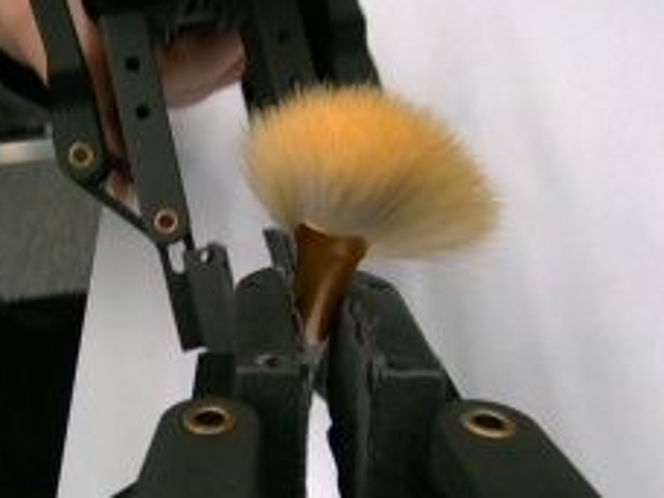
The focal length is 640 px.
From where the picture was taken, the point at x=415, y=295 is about 281mm away.
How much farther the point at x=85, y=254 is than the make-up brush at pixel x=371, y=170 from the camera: 969mm.
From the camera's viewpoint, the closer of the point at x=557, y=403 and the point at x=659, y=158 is the point at x=557, y=403.
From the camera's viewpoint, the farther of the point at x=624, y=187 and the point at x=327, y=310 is the point at x=624, y=187.
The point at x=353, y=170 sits 83mm from the camera.
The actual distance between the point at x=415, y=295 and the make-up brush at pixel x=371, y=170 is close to 203mm.
